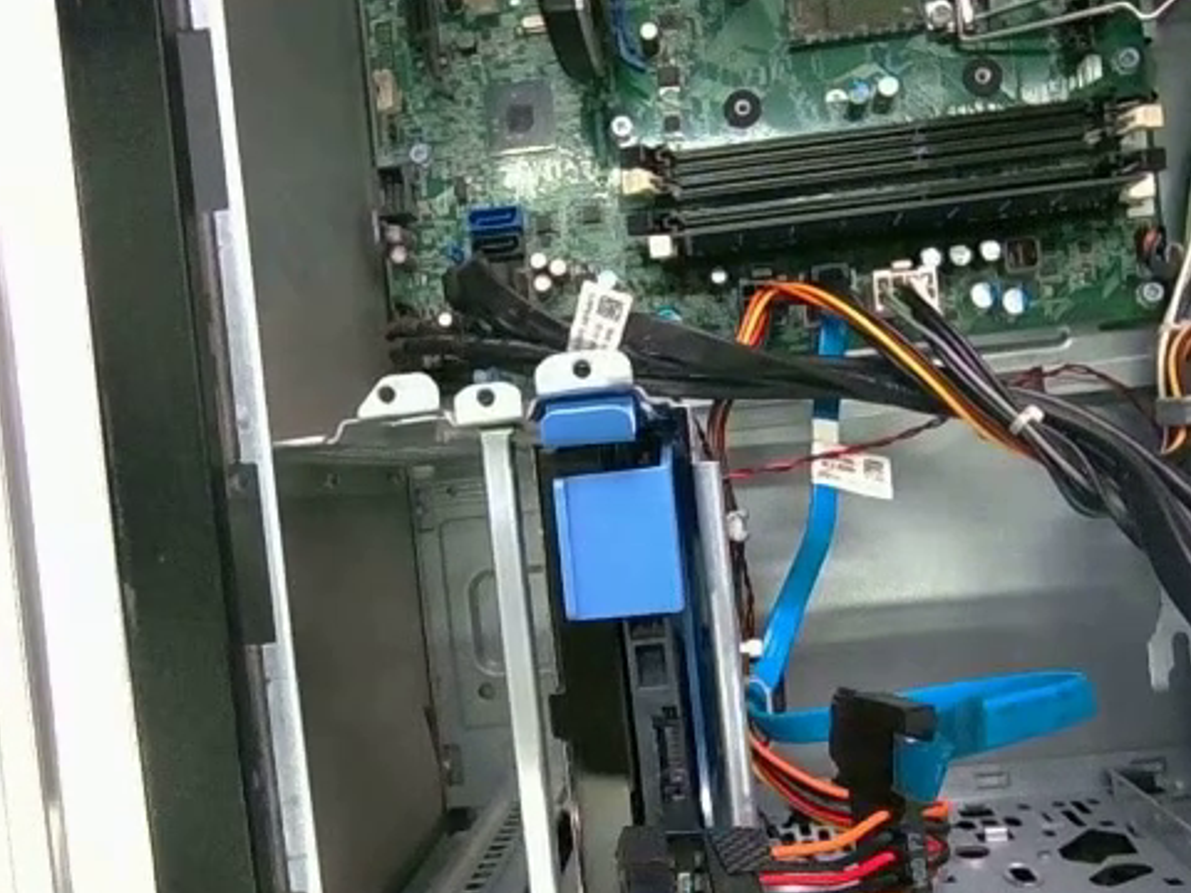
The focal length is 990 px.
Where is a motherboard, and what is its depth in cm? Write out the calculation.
Pixel: (683, 97)
Opposite edges: (370, 111), (1157, 111)
Apparent size = 1157 - 370 = 787 px
Physical size ≈ 24.3 cm
Depth = focal length · physical size / apparent size = 990 · 24.3 / 787 = 30.6 cm
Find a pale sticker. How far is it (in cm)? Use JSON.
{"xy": [599, 308], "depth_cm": 24.6}
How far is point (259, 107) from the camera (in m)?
0.227
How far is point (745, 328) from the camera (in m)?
0.277
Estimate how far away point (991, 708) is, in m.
0.203
